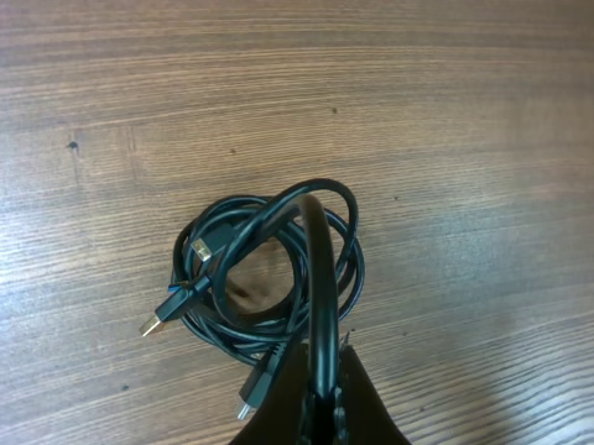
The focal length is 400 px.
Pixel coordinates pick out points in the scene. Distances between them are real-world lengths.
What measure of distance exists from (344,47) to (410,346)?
0.258 meters

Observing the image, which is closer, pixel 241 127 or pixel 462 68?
pixel 241 127

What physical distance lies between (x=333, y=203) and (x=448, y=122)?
13.4 centimetres

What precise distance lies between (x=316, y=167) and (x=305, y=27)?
11.5cm

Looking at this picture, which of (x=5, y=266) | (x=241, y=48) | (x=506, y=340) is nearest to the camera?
(x=5, y=266)

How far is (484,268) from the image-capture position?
352 millimetres

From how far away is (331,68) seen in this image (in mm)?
330

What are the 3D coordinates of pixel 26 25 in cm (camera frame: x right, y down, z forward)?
(-18.1, -13.3, 28.3)

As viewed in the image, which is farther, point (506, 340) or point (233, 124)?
point (506, 340)

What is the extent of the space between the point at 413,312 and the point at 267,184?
0.162 meters

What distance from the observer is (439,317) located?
33.9cm

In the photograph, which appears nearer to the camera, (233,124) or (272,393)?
(272,393)

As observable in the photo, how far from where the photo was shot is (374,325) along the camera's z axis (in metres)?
0.325

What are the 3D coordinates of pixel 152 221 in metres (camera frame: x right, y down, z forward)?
(-0.101, 0.000, 0.293)

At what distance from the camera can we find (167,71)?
0.988 feet

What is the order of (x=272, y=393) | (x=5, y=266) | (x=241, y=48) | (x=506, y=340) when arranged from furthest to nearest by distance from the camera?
(x=506, y=340), (x=241, y=48), (x=5, y=266), (x=272, y=393)

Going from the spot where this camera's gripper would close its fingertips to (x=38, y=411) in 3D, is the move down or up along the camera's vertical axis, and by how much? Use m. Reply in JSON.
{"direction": "down", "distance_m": 0.088}

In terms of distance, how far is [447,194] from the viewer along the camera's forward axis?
348mm

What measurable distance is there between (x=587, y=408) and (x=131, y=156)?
47.0 cm

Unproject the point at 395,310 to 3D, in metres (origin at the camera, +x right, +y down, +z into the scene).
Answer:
(0.083, 0.074, 0.330)

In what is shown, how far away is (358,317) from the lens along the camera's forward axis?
0.323 m

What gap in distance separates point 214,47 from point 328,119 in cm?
10.2

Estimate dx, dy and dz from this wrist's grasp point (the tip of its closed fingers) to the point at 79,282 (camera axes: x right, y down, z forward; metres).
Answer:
(-0.152, 0.006, 0.185)

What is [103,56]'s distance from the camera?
0.958 ft

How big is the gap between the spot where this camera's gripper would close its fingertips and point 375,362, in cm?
25.0

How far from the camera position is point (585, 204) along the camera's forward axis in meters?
0.384

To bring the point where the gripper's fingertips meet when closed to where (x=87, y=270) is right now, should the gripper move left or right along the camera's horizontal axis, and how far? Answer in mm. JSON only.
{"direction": "left", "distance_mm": 148}
